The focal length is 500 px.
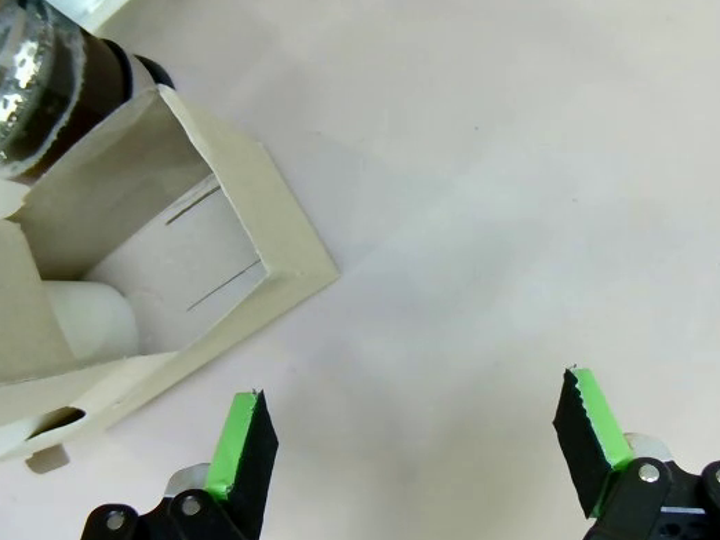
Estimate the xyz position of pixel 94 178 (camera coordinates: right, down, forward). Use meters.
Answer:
(-0.117, -0.040, 0.197)

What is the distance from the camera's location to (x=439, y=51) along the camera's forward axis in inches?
9.47

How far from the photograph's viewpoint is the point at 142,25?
0.279 meters

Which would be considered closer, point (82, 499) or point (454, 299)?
point (454, 299)

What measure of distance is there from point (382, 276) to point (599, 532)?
0.176 m

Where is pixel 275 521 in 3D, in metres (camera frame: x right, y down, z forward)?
(-0.046, 0.134, 0.242)

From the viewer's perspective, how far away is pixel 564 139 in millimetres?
226

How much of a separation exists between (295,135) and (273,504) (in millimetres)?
194

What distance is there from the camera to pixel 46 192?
0.181 metres

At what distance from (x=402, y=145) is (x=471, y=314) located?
89 mm

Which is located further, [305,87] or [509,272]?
[305,87]

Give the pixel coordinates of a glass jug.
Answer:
(7, 69)

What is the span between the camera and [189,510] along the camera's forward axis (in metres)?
0.088

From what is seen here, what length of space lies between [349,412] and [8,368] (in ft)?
0.513

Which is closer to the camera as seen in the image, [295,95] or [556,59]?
[556,59]

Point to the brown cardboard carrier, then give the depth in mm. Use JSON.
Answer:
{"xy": [152, 289], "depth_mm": 263}

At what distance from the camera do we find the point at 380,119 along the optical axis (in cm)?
24.4

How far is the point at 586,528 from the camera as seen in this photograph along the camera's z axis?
0.212 m

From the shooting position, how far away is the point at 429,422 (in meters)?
0.230
